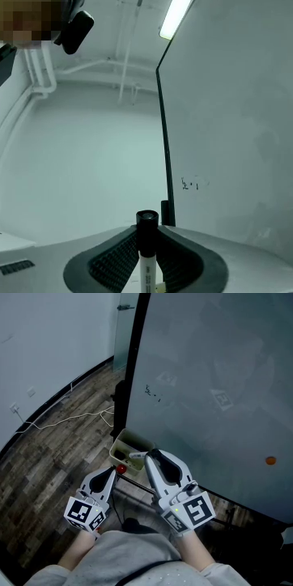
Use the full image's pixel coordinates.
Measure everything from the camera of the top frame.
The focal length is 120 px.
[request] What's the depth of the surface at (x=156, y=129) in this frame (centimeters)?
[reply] 209.6 centimeters
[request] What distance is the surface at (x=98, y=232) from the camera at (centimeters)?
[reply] 116.2 centimeters
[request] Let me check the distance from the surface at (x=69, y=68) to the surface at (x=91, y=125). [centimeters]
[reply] 116.5 centimeters
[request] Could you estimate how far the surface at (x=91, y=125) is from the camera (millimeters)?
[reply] 1826 millimeters
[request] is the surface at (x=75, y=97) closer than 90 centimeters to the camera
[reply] no
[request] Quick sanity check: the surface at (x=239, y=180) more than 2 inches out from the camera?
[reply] yes
